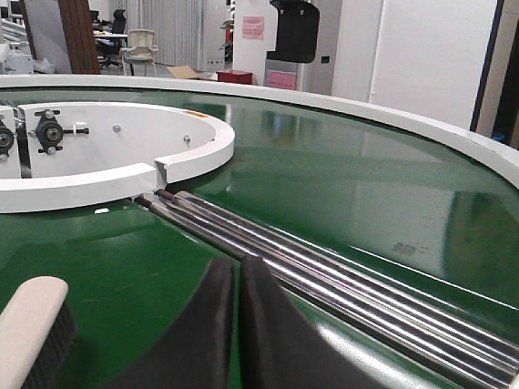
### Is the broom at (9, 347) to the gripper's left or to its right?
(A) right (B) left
B

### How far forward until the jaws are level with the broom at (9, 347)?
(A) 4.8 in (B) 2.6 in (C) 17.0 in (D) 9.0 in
A

